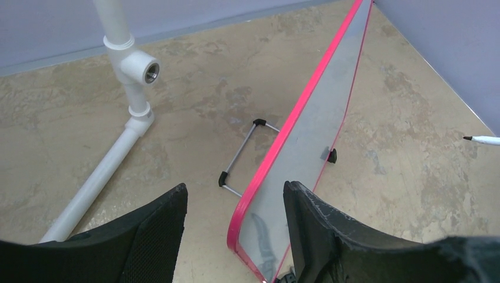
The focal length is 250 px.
At what distance from the camera does the marker appear?
(1) 252 millimetres
(2) 149 millimetres
1
So is the marker left of the fingers, or right of them?
(1) left
(2) right
2
